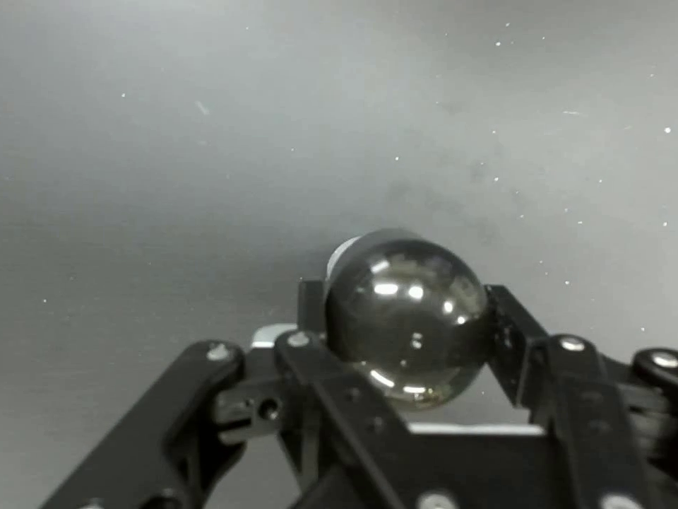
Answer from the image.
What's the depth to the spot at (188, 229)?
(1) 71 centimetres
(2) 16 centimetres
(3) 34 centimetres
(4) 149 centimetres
3
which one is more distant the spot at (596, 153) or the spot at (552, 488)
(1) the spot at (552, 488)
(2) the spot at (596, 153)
2
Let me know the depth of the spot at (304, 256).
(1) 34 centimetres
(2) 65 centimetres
1
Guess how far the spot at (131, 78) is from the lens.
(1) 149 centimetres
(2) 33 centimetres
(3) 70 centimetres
2
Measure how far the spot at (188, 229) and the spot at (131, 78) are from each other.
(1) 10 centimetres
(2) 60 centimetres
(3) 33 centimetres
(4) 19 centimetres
1
